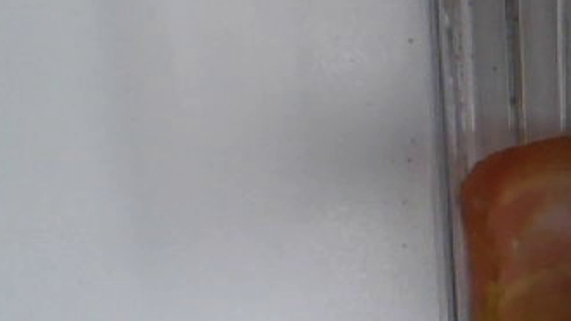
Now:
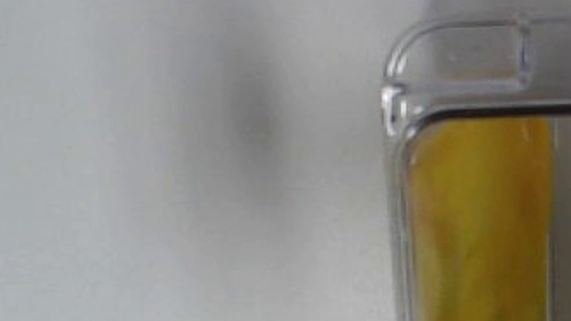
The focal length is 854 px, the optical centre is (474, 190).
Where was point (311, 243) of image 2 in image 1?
out of view
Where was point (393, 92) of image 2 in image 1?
out of view
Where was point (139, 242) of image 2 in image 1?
out of view
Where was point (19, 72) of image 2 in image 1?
out of view
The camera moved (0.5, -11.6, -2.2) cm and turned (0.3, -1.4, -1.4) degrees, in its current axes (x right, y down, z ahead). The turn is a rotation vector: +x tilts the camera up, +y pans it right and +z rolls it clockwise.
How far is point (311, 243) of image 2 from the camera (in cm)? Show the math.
In image 1: out of view, so can't triangulate
Depth ≈ 17.7 cm
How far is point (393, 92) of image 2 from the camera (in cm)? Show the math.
In image 1: out of view, so can't triangulate
Depth ≈ 17.0 cm
